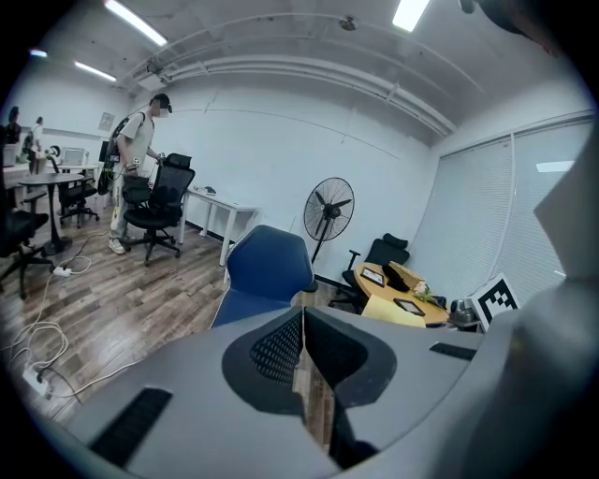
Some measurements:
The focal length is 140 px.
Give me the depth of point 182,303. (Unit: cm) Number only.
84.3

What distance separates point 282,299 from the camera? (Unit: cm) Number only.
77.5

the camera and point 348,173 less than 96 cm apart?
no

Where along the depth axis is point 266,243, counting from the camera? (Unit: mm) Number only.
710

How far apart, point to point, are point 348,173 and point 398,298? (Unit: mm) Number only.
1664

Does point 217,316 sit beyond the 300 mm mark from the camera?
yes

